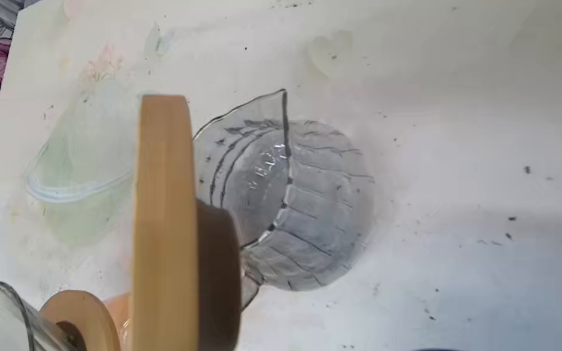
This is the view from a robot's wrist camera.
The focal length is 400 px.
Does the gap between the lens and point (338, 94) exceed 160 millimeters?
Yes.

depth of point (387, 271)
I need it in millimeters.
The camera is 281 millimeters from point (387, 271).

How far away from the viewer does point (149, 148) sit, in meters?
0.081 meters, roughly.

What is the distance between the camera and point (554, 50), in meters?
It's about 0.269 meters away.

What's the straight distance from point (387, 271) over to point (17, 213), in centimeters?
Approximately 48.2 centimeters.

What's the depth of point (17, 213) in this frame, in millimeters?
Around 498 millimeters.

